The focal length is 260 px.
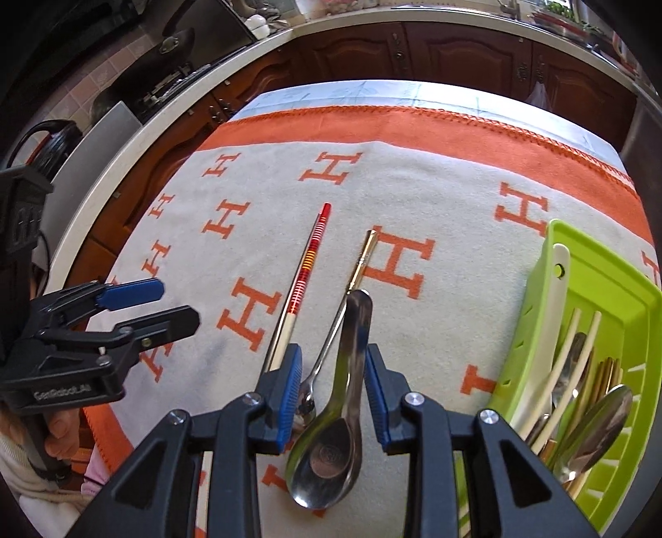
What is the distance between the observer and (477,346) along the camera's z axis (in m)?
0.13

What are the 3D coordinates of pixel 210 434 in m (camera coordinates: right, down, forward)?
(-0.040, 0.049, 0.065)

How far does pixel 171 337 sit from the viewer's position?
0.395 feet

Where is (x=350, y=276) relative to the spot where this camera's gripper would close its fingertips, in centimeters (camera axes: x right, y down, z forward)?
(1.1, -4.2, 3.5)

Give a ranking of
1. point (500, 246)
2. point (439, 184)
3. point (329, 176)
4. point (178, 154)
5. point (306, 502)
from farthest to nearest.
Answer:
point (178, 154) → point (329, 176) → point (439, 184) → point (500, 246) → point (306, 502)

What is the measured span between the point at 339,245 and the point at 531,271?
0.14 metres

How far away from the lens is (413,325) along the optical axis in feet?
0.47

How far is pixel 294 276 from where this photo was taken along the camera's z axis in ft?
0.58

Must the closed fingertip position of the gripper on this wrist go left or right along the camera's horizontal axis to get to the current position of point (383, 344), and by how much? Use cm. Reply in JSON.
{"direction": "right", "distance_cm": 2.9}

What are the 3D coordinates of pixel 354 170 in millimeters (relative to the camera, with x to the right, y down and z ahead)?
(20, -102, 209)

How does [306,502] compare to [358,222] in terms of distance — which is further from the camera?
[358,222]

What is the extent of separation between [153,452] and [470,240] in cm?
19.9

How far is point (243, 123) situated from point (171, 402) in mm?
407

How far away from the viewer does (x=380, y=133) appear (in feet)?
0.73

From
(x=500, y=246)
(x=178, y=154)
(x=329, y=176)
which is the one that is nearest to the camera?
(x=500, y=246)

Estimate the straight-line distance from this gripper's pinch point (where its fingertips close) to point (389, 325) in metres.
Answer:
0.04

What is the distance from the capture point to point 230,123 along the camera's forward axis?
0.36 metres

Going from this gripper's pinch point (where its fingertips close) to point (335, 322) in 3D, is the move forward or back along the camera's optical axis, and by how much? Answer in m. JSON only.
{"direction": "forward", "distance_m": 0.026}

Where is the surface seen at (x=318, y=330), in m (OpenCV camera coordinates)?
(-0.009, 0.028, 0.158)

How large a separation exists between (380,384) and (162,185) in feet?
1.81

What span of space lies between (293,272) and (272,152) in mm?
173

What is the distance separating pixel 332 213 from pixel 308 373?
121 mm

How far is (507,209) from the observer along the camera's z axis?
0.503 feet

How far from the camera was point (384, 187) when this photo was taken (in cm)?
19.2

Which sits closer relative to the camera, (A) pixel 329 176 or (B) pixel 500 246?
(B) pixel 500 246

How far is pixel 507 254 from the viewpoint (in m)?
0.14

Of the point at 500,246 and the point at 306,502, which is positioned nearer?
the point at 306,502
